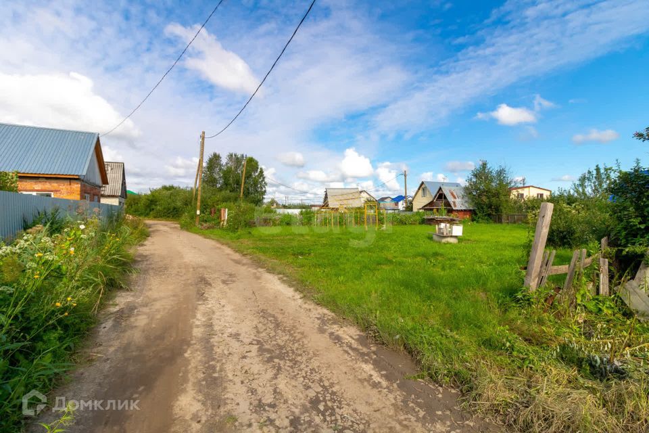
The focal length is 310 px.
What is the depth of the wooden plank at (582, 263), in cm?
419.5
